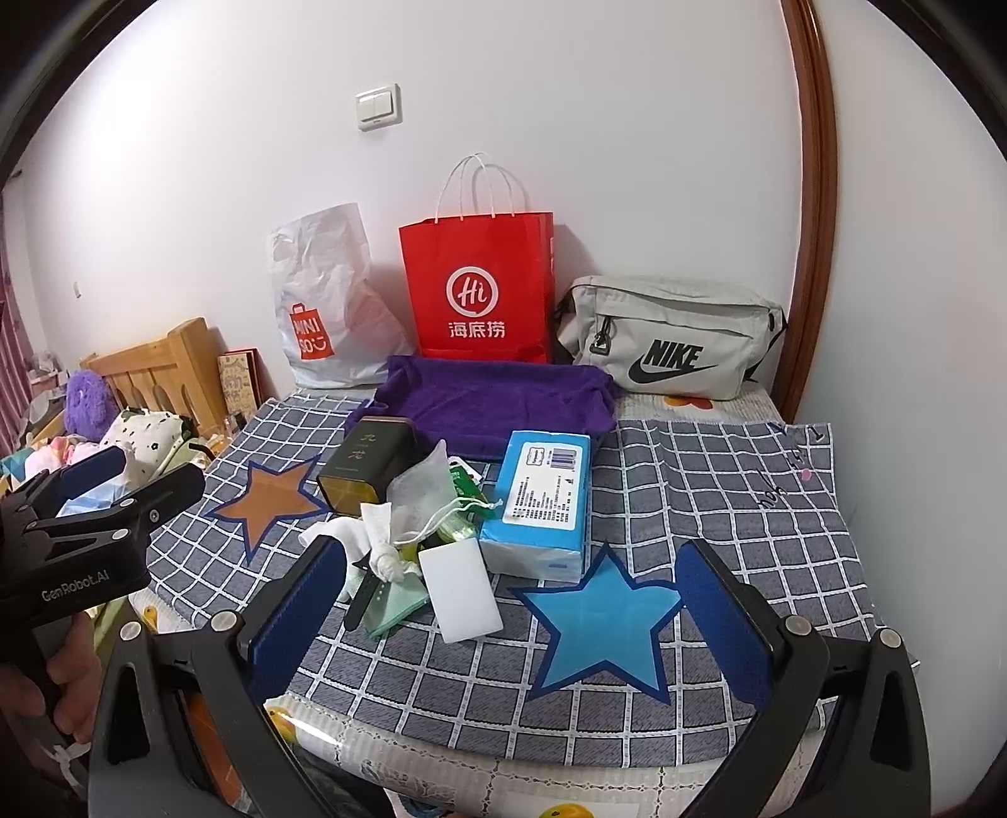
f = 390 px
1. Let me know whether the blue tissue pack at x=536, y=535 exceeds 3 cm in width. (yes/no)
Yes.
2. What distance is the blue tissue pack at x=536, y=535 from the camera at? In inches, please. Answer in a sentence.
Seen from the camera, the blue tissue pack at x=536, y=535 lies at a depth of 12.7 in.
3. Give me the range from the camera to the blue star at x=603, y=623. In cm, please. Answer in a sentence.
From where the picture was taken, the blue star at x=603, y=623 is about 29.8 cm away.
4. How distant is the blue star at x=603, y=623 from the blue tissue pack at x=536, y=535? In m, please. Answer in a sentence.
The direct distance between the blue tissue pack at x=536, y=535 and the blue star at x=603, y=623 works out to 0.099 m.
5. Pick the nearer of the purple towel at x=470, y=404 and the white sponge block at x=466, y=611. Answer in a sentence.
In this photo, of the purple towel at x=470, y=404 and the white sponge block at x=466, y=611, the one closer to the camera is the white sponge block.
